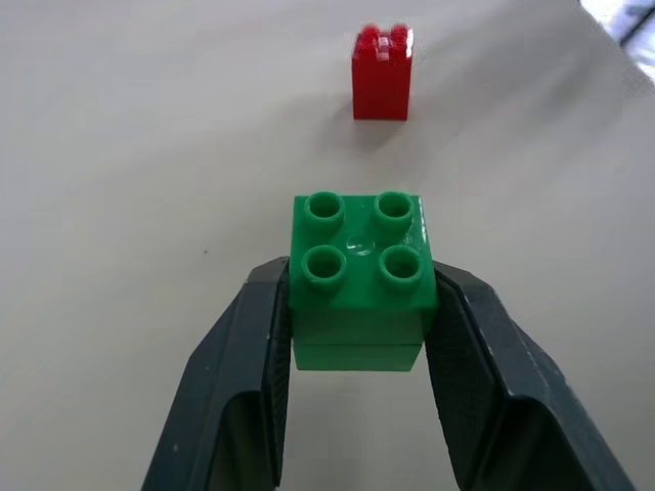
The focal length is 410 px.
How far off is point <384, 85> from whoever took this picture?
Answer:
approx. 23.2 cm
What distance is point <420, 253> from the camera at?
Answer:
approx. 8.9 cm
Tell me which of point <388, 233> and point <559, 106> sits nearer to the lens.
Answer:
point <388, 233>
At what distance from the camera does point <621, 112> appear?
Answer:
approx. 22.9 cm
Of point <443, 323> and point <177, 406>, which is a longer way from the camera?
Answer:
point <443, 323>
